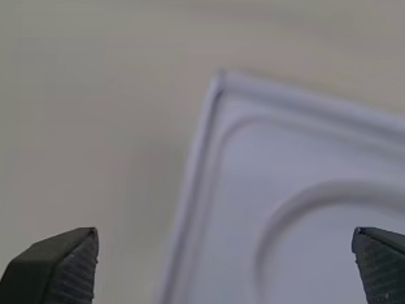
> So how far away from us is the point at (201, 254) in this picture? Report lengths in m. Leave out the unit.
0.14
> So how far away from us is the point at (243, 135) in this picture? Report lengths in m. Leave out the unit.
0.16
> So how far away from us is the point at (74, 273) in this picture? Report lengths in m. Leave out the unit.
0.08
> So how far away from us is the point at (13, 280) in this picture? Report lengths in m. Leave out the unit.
0.07
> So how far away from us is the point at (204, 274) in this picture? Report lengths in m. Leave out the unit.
0.13
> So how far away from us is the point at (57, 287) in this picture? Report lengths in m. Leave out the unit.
0.07
